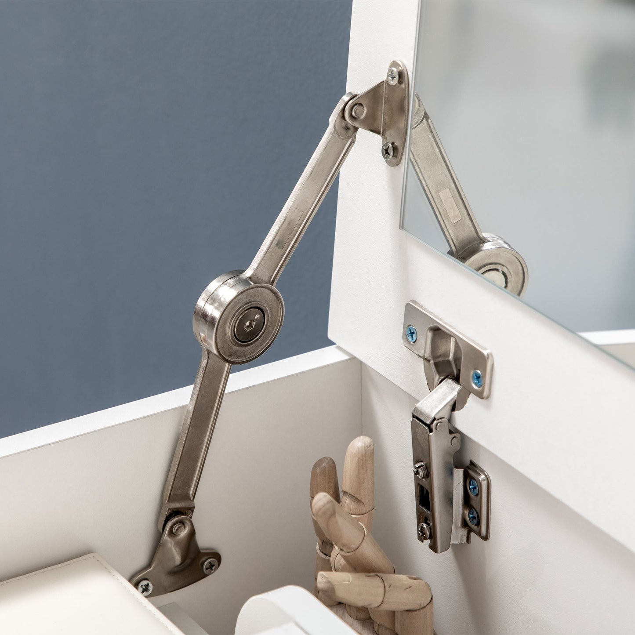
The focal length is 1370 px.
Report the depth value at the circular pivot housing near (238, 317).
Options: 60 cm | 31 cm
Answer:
60 cm
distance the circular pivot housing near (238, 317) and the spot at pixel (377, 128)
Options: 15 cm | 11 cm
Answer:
11 cm
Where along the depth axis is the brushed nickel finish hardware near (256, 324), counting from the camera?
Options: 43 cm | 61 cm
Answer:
61 cm
